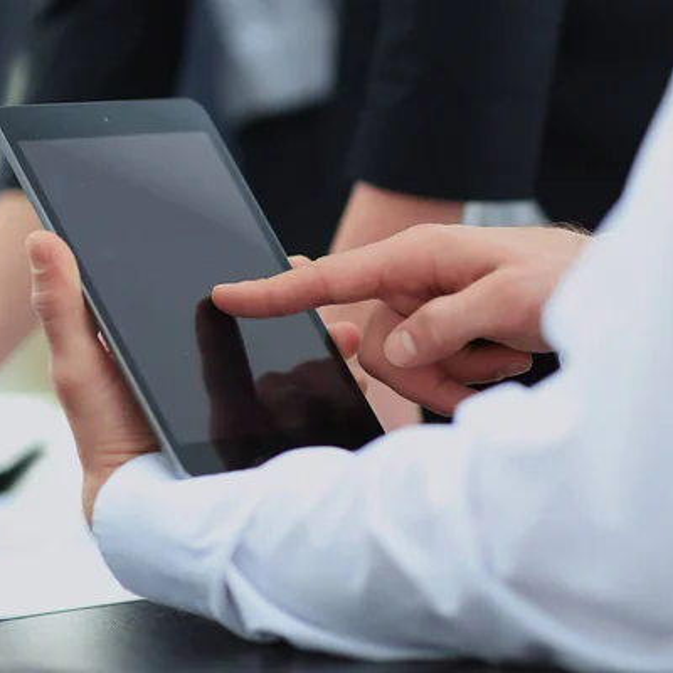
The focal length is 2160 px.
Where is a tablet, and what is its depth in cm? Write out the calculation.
Pixel: (170, 271)
Endpoints: (63, 106), (295, 446)
Span in the image = √((295 − 63)² + (446 − 106)²) = 412 px
True span ≈ 18.7 cm
Distance from the camera = focal length × true span / span in the image = 2160 × 18.7 / 412 = 98.0 cm
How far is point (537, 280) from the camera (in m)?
0.981
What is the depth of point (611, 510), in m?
0.759
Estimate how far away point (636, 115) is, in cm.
132.0
